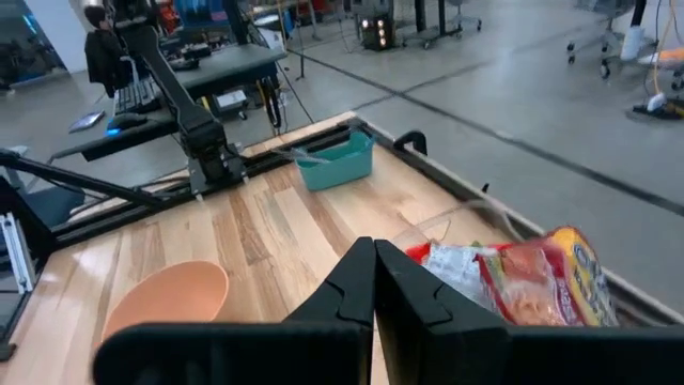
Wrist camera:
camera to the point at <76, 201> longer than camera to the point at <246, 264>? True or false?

True

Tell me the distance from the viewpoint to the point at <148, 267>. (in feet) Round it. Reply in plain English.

It's 2 ft away.

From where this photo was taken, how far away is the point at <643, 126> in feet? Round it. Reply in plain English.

Around 7 ft.

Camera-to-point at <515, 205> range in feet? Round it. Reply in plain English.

Depth: 6 ft.

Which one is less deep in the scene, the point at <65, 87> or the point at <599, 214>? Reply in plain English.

The point at <599, 214>, it seems.

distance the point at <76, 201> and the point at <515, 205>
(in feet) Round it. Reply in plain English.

Approximately 7 ft.

